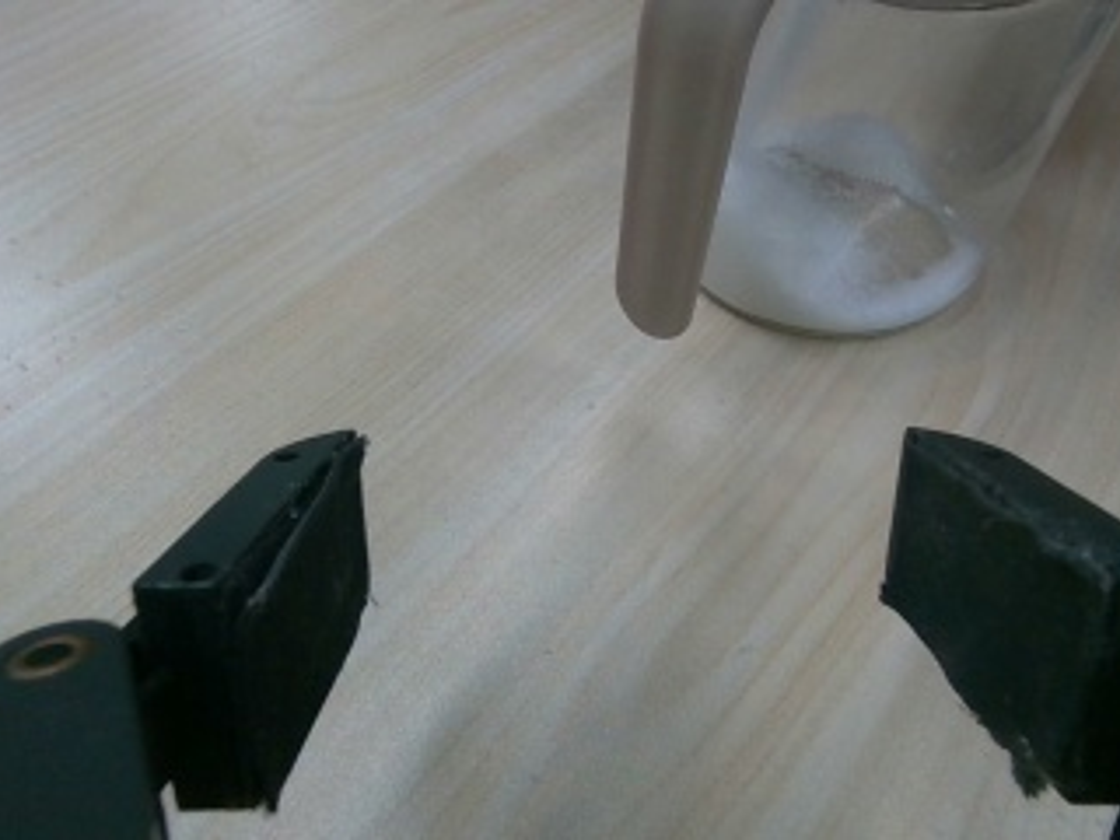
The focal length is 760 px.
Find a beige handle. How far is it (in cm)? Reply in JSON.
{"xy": [698, 36], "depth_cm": 10.3}
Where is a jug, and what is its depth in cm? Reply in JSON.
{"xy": [824, 183], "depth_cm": 20.7}
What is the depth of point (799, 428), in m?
0.161
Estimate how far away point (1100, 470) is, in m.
0.155
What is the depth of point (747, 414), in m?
0.164
